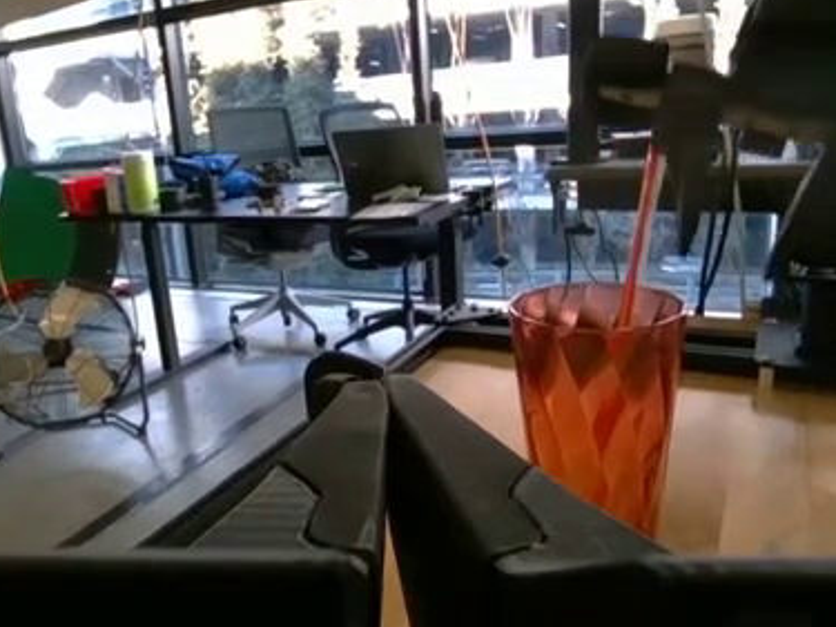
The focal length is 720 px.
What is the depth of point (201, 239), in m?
4.71
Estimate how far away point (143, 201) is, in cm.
331.7
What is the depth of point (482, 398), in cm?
68.5
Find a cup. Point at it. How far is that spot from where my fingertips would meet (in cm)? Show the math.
Where the fingertips would meet: pixel (385, 411), depth ≈ 11.0 cm
Cup: pixel (596, 371), depth ≈ 37.5 cm
Ahead = object depth − fingertip depth = 37.5 − 11.0 = 26.5 cm
Right of the fingertips ≈ 13.4 cm
Down from the fingertips ≈ 2.6 cm
Total distance = √(ahead² + right² + down²) = √(26.5² + 13.4² + 2.6²) = 29.8 cm
